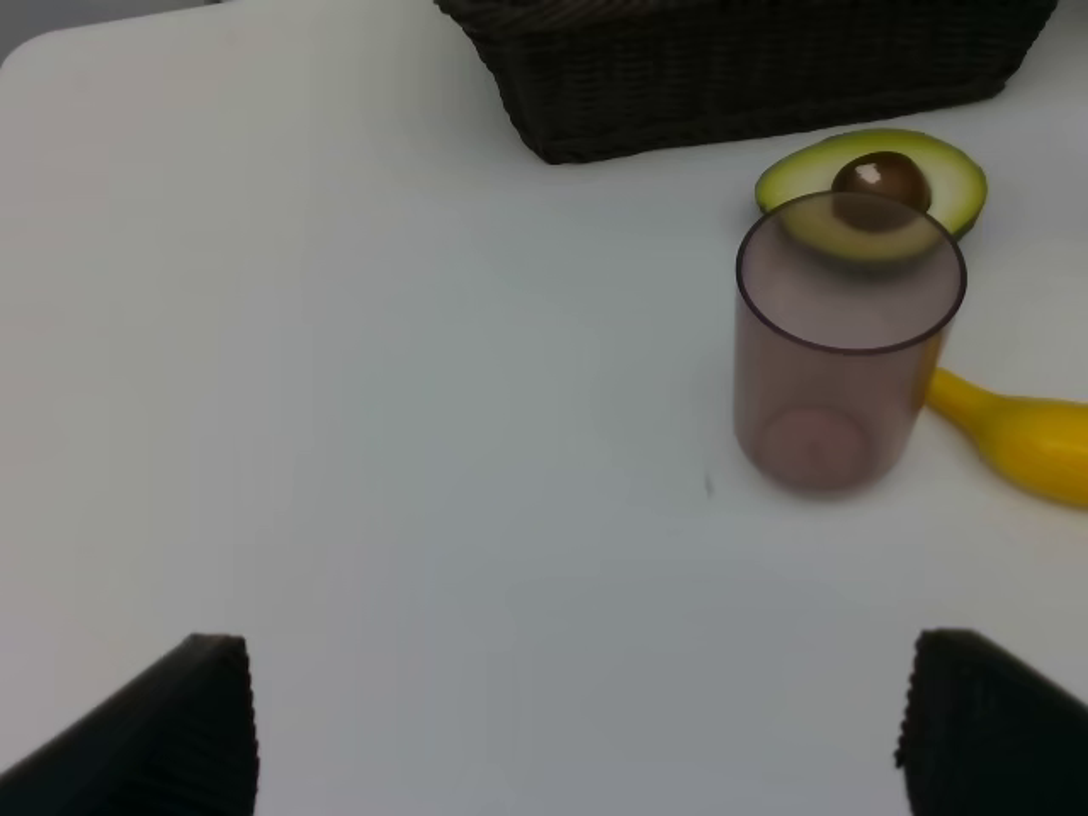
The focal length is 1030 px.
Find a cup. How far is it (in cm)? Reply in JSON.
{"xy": [849, 366], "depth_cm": 30.2}
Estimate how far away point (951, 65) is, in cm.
46.9
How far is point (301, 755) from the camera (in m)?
0.329
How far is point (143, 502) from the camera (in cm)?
38.7
